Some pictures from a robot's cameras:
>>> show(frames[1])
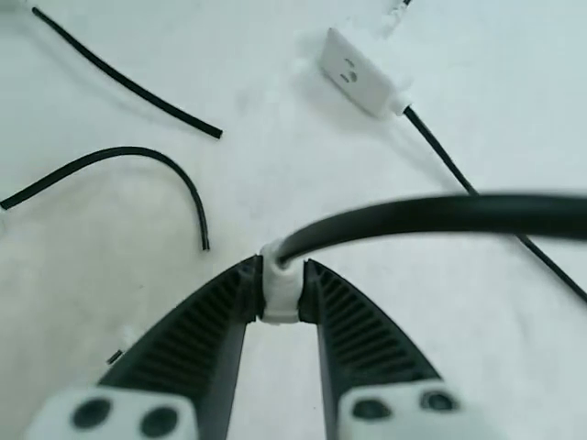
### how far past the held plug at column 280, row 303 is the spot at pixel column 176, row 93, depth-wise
0.103 metres.

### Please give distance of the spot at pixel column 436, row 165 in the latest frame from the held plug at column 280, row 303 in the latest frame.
0.132 metres.

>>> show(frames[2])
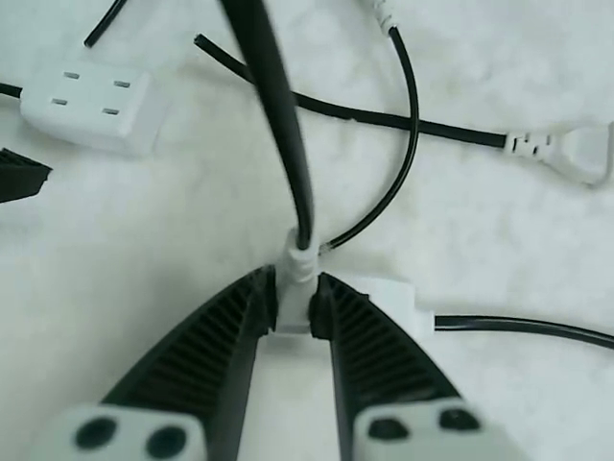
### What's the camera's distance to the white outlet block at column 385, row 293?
0.150 metres.

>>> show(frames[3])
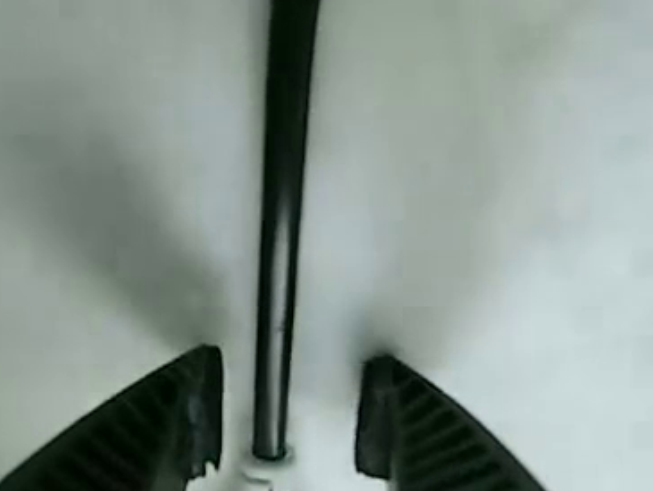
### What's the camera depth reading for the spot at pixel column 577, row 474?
0.126 metres.

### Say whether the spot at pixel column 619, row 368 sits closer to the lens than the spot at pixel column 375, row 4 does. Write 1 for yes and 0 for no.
0

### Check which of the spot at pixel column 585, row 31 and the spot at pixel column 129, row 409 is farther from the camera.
The spot at pixel column 129, row 409.

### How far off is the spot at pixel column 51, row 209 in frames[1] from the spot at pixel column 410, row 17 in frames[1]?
0.227 metres.

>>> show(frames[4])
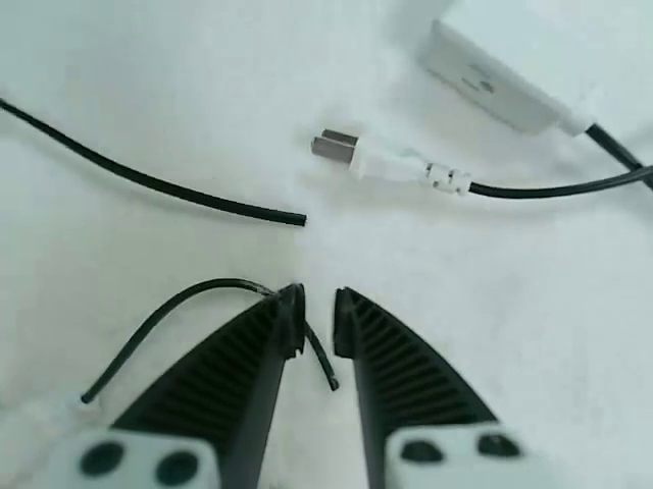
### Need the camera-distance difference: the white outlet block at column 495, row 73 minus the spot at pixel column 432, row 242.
-0.029 metres.

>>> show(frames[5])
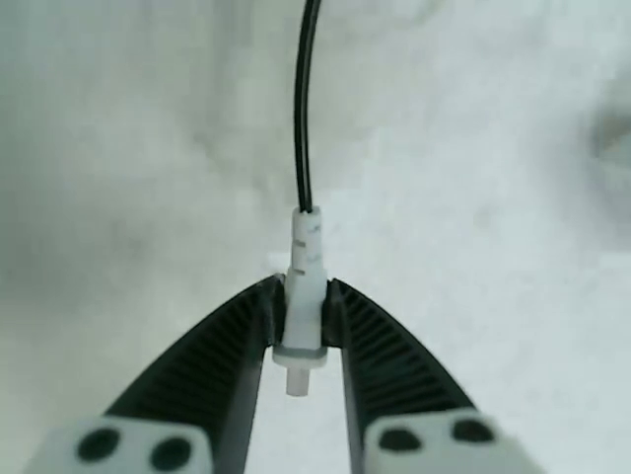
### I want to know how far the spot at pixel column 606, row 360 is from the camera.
0.175 metres.

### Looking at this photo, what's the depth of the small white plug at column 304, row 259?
0.131 metres.

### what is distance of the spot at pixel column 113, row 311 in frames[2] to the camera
0.158 metres.

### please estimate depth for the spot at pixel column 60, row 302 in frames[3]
0.113 metres.

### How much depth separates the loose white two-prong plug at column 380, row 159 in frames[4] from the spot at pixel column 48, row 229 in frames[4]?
0.041 metres.

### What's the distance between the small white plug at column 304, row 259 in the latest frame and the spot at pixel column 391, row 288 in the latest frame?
0.044 metres.

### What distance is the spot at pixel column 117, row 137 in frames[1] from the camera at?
0.216 metres.

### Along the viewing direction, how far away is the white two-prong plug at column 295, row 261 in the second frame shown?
0.118 metres.

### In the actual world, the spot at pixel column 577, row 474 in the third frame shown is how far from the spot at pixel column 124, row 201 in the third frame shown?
0.080 metres.

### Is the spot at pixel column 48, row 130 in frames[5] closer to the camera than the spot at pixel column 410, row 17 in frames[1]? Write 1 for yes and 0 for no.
1

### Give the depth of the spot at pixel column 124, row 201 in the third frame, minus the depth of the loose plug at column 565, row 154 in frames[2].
-0.057 metres.

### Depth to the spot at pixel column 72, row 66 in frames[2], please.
0.162 metres.

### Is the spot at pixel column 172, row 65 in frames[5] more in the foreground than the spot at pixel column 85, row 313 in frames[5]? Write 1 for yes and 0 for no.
1

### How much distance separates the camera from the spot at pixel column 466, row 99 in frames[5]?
0.127 metres.

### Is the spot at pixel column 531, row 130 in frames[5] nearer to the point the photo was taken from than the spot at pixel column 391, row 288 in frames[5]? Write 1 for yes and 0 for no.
1

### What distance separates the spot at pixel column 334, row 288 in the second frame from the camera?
0.127 metres.

